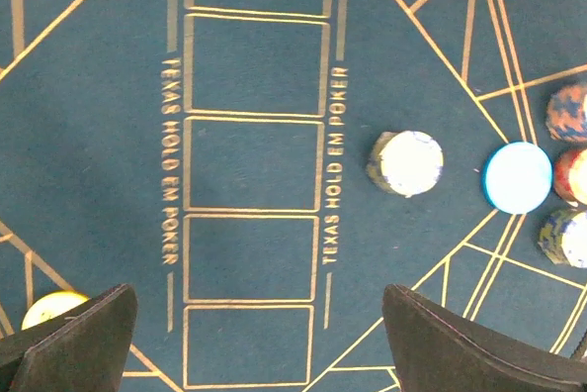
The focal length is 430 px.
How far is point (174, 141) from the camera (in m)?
0.274
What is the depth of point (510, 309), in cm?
31.8
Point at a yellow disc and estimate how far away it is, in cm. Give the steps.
Position in the image: (51, 304)
Opposite edges: (23, 318), (79, 293)
Span in the image = √((79 − 23)² + (318 − 293)²) = 61 px
Actual span ≈ 3.9 cm
Distance = focal length × actual span ÷ span in the image = 430 × 3.9 ÷ 61 = 27.5 cm
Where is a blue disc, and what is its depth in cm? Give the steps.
Position in the image: (517, 170)
Opposite edges: (517, 143), (517, 213)
Span in the image = 213 − 143 = 70 px
Actual span ≈ 4.9 cm
Distance = focal length × actual span ÷ span in the image = 430 × 4.9 ÷ 70 = 30.1 cm
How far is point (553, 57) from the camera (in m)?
0.294
